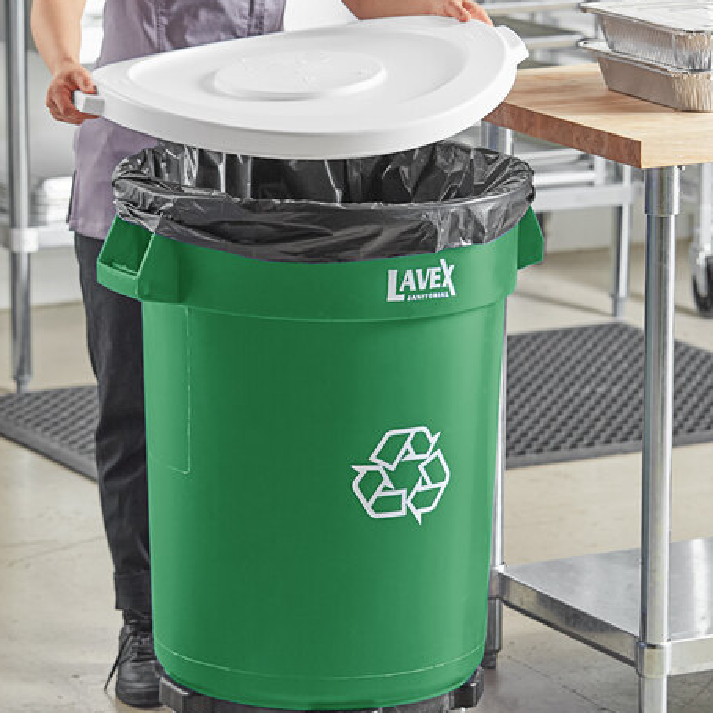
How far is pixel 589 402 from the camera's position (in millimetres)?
6623

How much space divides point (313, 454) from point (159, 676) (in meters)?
0.67

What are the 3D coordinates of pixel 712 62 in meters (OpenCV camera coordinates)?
(0.48, -0.39, 3.88)

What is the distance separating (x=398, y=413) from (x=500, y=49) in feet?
1.92

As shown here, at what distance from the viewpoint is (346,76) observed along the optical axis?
3.82 metres

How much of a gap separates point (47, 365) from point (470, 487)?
3306 mm

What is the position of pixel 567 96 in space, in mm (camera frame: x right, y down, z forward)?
(304, -374, 4171)

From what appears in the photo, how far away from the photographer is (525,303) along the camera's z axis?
307 inches

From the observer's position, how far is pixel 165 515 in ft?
12.8

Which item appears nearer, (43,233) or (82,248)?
(82,248)

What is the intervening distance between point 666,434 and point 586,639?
45 centimetres

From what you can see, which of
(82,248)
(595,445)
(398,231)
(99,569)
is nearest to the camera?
(398,231)

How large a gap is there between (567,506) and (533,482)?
0.21m

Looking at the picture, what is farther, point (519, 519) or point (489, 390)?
point (519, 519)

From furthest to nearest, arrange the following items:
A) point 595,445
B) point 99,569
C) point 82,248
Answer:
point 595,445
point 99,569
point 82,248

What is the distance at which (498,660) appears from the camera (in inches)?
184

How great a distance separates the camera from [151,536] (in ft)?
13.2

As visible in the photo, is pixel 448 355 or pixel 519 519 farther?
pixel 519 519

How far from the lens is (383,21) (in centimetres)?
428

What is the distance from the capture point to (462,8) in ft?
13.9

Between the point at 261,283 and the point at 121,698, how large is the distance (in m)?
1.06

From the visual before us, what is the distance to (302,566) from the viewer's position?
12.3 ft

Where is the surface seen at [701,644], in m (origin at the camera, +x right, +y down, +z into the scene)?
(0.49, 0.41, 4.13)
